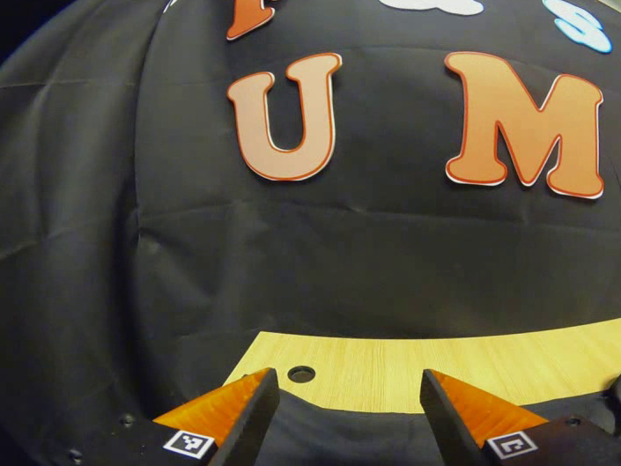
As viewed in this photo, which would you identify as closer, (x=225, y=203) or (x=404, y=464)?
(x=404, y=464)

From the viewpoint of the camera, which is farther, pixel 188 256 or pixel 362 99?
pixel 188 256

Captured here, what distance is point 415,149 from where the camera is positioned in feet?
1.387

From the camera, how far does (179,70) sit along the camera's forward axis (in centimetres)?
49.6

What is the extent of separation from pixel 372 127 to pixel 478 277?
365 mm

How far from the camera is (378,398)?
0.392m

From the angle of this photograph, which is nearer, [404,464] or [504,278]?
[404,464]

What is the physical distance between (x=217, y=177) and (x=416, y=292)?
48.3cm

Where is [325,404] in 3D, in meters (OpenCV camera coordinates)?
(0.014, 0.324, 0.390)

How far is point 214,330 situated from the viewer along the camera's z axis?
673 millimetres

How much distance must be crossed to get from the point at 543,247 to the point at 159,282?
0.864 m

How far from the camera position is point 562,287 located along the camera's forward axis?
393 mm

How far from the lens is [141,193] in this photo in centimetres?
59.4

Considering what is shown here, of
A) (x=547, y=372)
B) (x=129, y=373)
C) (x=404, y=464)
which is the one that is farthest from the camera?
(x=129, y=373)

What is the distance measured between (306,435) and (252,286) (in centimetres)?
38.1

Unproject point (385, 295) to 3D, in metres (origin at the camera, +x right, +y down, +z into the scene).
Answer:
(0.146, 0.140, 0.527)

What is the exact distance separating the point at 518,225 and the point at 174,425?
0.539m

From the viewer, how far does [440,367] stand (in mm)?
443

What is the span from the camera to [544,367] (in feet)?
1.118

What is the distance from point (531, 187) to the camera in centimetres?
36.9

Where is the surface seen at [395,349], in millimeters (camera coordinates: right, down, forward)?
(173, 277, 525)

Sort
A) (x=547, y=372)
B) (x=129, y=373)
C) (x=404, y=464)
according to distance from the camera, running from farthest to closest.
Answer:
(x=129, y=373) > (x=547, y=372) > (x=404, y=464)

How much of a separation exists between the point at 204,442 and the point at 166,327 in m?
0.745
